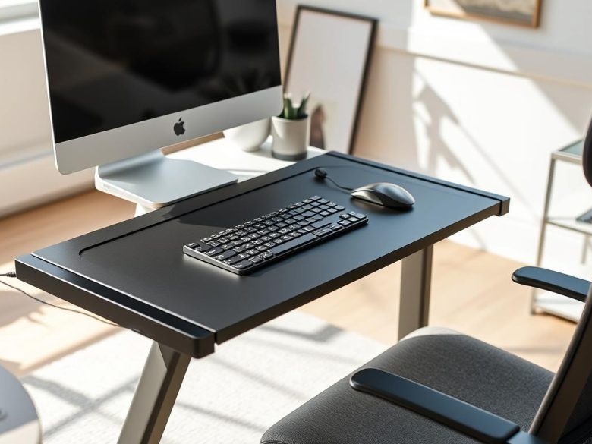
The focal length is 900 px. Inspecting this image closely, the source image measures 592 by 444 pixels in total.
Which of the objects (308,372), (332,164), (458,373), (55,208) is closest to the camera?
(458,373)

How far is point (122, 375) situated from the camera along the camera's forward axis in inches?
104

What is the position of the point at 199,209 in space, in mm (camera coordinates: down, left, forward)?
(-26, 197, 1836)

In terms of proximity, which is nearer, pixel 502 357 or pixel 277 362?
pixel 502 357

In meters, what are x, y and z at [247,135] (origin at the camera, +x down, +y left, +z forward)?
(-0.21, 0.12, 2.19)

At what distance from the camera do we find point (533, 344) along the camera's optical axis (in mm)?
2878

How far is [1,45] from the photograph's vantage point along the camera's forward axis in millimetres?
3509

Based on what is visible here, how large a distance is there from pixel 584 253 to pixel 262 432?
1440mm

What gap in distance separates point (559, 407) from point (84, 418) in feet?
5.00

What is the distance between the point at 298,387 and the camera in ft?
8.55

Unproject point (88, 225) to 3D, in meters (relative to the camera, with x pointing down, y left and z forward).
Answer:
(0.02, 0.85, 3.65)

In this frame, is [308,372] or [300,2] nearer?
[308,372]

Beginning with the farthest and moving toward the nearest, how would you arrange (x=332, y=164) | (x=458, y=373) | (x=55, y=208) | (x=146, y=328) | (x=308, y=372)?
(x=55, y=208) > (x=308, y=372) > (x=332, y=164) > (x=458, y=373) > (x=146, y=328)

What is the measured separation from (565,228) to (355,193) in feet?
4.39

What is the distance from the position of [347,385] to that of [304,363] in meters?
1.04

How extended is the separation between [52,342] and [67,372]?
20cm

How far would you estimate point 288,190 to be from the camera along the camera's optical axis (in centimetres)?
195

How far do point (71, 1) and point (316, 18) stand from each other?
230 cm

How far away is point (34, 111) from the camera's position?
3.71 metres

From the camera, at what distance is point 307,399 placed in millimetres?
2541

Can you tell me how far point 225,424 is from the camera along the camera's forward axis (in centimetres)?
242

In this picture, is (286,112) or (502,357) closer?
(502,357)

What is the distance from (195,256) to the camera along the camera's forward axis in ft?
5.26
